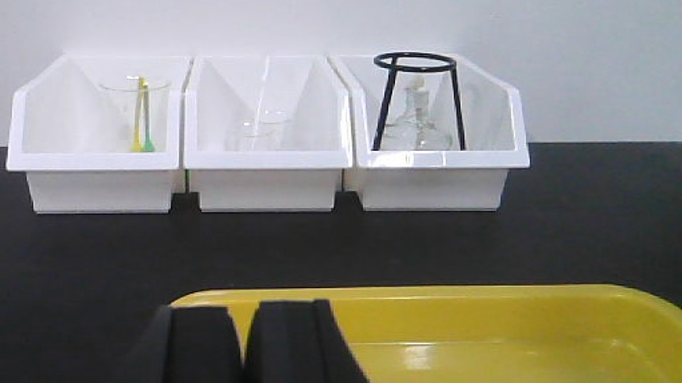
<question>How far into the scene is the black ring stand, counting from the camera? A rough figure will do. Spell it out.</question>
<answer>seventy-four centimetres</answer>
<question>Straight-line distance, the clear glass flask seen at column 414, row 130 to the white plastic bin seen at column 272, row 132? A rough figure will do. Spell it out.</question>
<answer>seventeen centimetres</answer>
